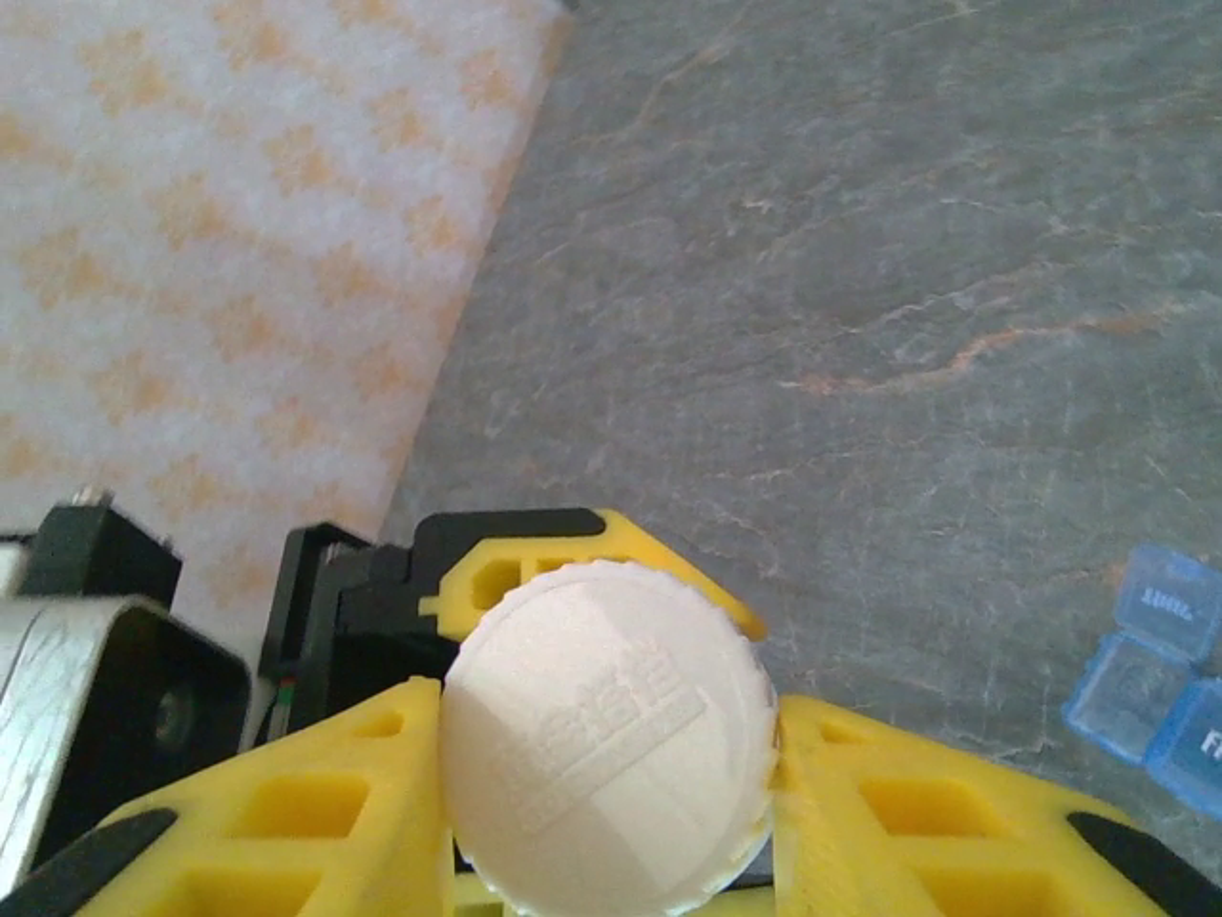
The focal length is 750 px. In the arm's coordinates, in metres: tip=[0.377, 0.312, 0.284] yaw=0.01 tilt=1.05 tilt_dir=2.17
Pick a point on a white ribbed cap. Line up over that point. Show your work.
White ribbed cap: pixel (608, 736)
Spot straight below the gripper: (621, 733)
Error right in the image ≈ 0.005 m
Error up in the image ≈ 0.000 m
Image right, in the arm's axes = (cos(yaw), sin(yaw)) = (cos(0.01), sin(0.01)) = (1.000, 0.010)
Image up, in the arm's axes = (-sin(yaw), cos(yaw)) = (-0.010, 1.000)
Move = error right · image right + error up · image up = 0.005 · (1.000, 0.010) + 0.000 · (-0.010, 1.000) = (0.005, 0.000) m
New position = tip + move = (0.377, 0.312) + (0.005, 0.000) = (0.382, 0.312) m
Distance to move = √(0.005² + 0.000²) = 0.005 m
Lined up before the move (within 0.02 m)? 0.005 < 0.02, so yes
